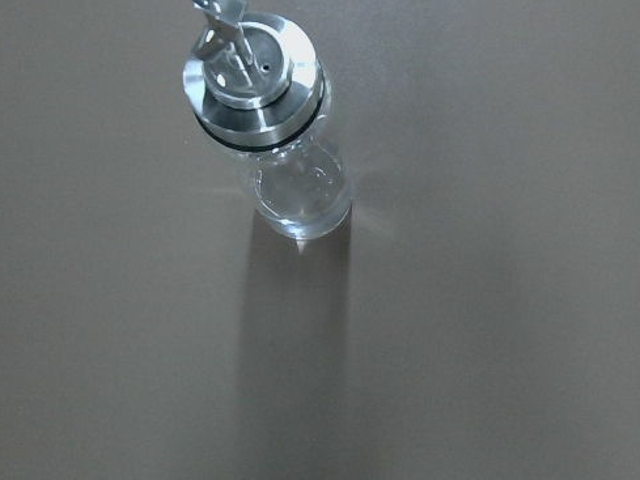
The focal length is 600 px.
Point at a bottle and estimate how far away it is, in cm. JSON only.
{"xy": [258, 90], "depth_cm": 21.8}
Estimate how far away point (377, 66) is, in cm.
40.7
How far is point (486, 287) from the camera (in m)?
0.36
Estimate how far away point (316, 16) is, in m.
0.42
